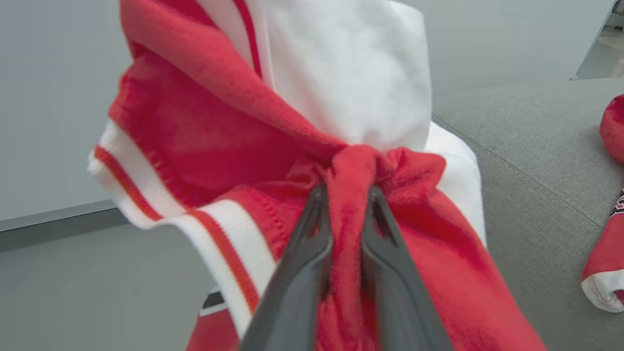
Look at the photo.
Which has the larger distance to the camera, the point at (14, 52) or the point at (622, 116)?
point at (14, 52)
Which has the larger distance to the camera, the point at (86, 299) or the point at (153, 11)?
point at (86, 299)
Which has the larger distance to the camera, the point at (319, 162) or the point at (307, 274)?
point at (319, 162)
